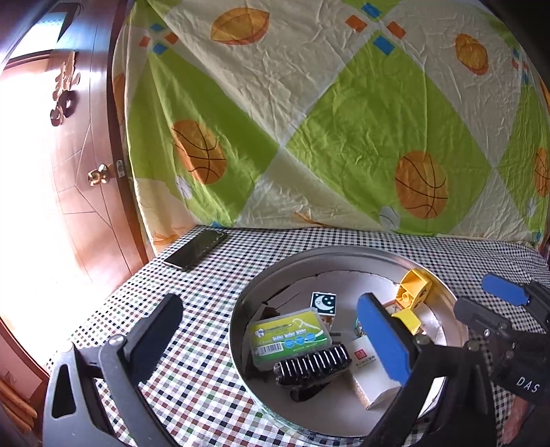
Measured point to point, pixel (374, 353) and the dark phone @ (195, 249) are 40 cm apart.
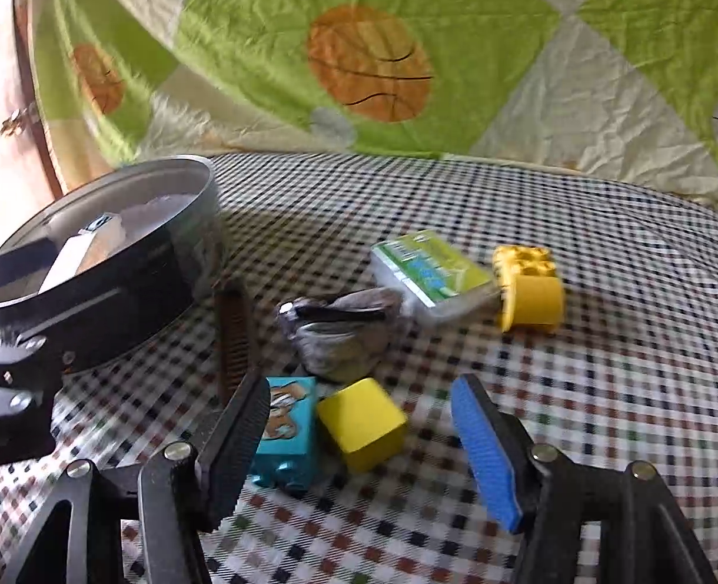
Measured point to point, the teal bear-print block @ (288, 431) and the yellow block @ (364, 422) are 3 cm apart.
